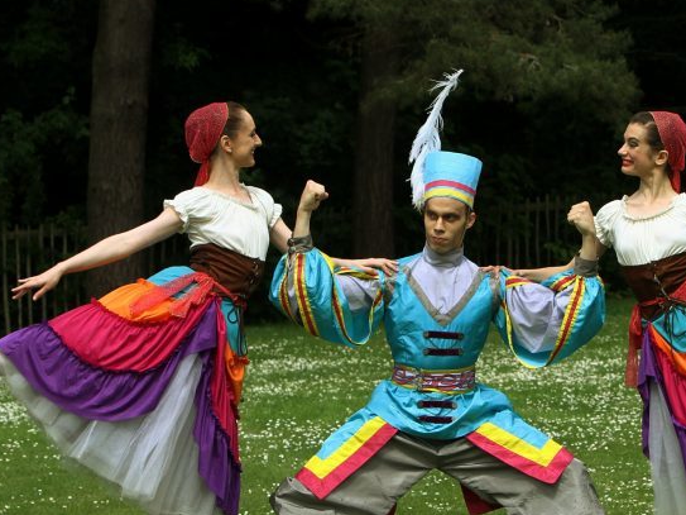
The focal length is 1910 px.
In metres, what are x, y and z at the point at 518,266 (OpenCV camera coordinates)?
(2.46, 0.12, 26.75)

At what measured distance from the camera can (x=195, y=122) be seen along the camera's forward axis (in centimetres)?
869

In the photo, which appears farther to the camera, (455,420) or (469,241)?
(469,241)

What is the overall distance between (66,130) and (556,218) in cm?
713

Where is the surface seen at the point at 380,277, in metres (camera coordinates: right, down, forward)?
(0.17, 0.09, 8.42)

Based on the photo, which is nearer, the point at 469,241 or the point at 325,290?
the point at 325,290

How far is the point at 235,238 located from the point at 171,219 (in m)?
0.29

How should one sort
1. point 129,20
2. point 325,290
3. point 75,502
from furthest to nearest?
point 129,20 > point 75,502 > point 325,290

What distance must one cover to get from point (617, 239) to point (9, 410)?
900 cm

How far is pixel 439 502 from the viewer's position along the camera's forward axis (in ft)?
38.1

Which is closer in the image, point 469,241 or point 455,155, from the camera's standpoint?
point 455,155

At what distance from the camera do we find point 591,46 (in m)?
22.3

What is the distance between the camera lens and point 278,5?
22571 millimetres

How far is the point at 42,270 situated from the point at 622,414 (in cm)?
1125

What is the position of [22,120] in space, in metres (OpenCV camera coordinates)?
(-4.23, -1.80, 25.55)

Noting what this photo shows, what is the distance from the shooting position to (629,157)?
8649 millimetres

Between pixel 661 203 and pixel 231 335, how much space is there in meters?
2.03

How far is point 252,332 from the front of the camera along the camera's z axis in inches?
938

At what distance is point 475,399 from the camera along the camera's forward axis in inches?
329

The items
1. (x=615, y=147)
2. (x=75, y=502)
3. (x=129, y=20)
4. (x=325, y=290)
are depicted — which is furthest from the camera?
(x=615, y=147)

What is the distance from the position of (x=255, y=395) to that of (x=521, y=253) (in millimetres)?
11222

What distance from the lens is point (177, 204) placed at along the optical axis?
847 centimetres

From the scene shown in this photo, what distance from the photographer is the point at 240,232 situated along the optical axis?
27.9 ft
